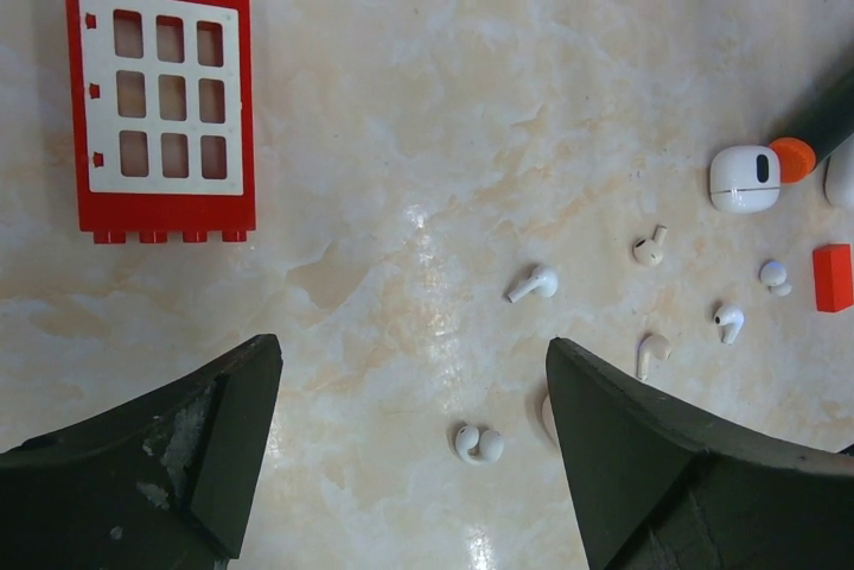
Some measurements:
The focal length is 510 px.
Measured sideways from the fingers, the position of the white charging case at (853, 169) is 0.335 m to the right.
In the left-right direction, the white stemmed earbud at (469, 439) is displaced from the claw by 0.033 m to the right.
